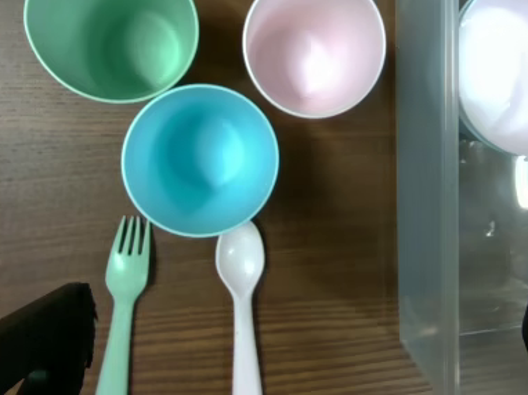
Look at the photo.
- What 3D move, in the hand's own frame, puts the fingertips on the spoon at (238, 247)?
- In the gripper's frame, the offset from the fingertips to the spoon at (238, 247) is 5.0 centimetres left, 12.5 centimetres down and 17.4 centimetres forward.
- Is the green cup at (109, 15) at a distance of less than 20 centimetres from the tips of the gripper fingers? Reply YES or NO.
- NO.
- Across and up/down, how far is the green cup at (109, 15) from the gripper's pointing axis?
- The gripper should go 12.4 centimetres left and 2.4 centimetres up.
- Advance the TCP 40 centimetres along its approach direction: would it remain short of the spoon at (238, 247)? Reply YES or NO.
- NO.
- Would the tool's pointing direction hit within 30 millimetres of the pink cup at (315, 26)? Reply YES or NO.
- YES.
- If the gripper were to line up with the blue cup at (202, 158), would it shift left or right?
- Confirmed: left.
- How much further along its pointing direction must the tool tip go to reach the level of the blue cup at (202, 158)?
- I'd say 19.6 centimetres.
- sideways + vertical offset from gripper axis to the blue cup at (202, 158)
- To line the gripper up with the blue cup at (202, 158) in its own frame, it should move 7.3 centimetres left and 6.7 centimetres down.
